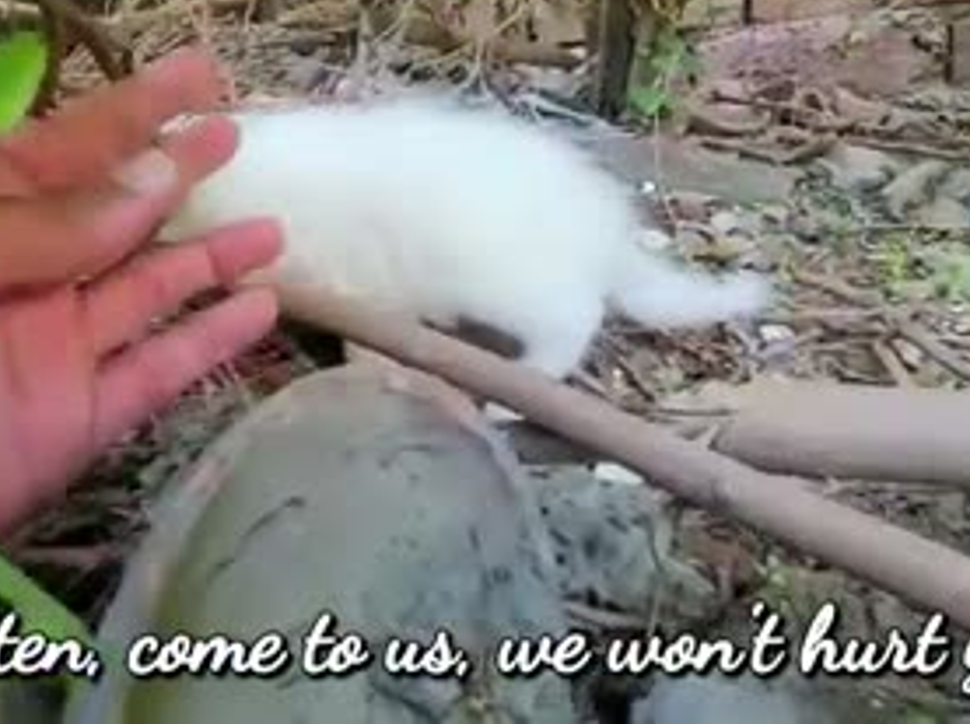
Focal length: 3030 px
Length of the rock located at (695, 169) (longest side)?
approx. 14 cm

